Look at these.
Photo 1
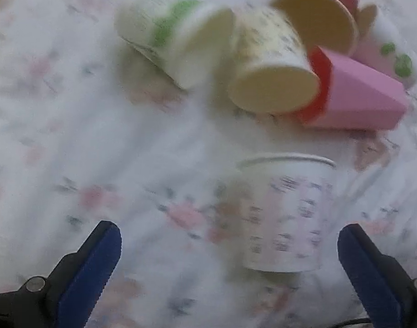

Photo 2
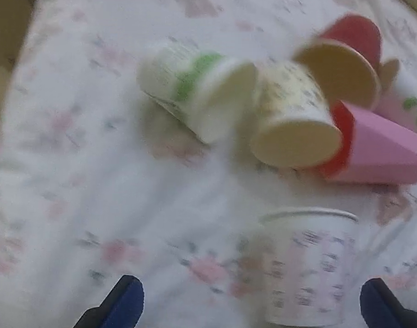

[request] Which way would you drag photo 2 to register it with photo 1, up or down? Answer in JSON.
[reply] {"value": "up"}
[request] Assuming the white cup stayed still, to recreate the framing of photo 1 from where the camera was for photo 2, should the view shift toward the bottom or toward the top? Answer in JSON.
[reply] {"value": "toward the bottom"}
